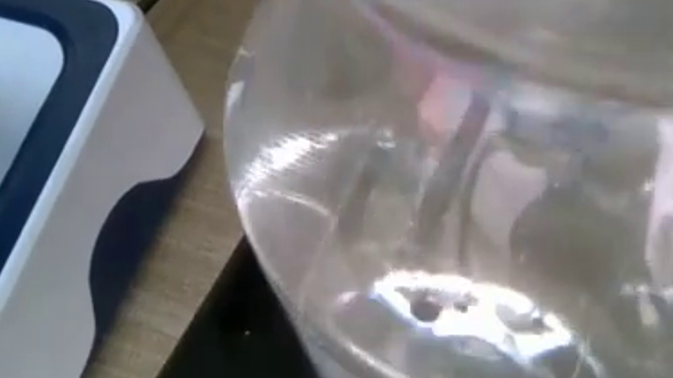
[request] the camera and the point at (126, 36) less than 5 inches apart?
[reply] No
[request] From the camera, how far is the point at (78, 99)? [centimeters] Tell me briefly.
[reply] From the lens, the point at (78, 99) is about 16.2 centimeters away.
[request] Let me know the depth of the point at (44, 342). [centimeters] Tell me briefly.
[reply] The range from the camera to the point at (44, 342) is 16.3 centimeters.
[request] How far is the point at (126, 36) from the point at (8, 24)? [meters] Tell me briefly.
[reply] The point at (126, 36) and the point at (8, 24) are 0.036 meters apart.
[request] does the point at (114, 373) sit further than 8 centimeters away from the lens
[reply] Yes
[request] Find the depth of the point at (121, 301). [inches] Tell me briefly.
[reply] From the viewpoint of this photo, the point at (121, 301) is 7.8 inches away.
